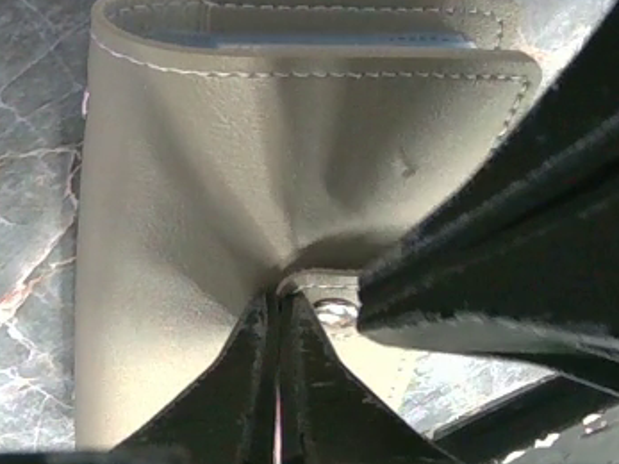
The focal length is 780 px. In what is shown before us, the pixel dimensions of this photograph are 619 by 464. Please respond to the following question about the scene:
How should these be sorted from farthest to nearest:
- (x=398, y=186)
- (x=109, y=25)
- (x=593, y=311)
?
(x=398, y=186), (x=109, y=25), (x=593, y=311)

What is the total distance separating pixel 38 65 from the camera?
12.1 centimetres

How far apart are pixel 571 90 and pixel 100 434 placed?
0.425 feet

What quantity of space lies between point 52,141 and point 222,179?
0.030m

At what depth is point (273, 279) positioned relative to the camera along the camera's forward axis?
0.145 metres

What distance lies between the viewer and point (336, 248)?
0.143m

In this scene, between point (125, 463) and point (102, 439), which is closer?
point (125, 463)

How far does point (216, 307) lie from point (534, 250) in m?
0.076

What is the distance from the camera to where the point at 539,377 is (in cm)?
23.1

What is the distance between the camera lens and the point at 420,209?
14.2 cm

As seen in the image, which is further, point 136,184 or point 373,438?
point 136,184

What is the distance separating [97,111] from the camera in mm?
124

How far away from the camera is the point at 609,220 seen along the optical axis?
0.240ft

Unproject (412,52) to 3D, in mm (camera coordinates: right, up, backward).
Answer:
(16, 28, -120)

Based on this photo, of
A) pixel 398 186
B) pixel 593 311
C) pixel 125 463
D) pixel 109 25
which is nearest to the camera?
pixel 125 463

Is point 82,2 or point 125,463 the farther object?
point 82,2

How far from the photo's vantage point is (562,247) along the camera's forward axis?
8.0cm

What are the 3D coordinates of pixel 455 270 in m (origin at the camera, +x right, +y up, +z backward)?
(0.019, -0.005, -0.102)

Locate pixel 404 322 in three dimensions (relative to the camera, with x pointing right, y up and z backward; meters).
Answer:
(0.014, -0.013, -0.114)

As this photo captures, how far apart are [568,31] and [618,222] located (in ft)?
0.304

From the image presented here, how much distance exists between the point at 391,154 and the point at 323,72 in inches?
0.84

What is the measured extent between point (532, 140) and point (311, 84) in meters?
0.040

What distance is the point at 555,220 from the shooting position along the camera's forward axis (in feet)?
0.269
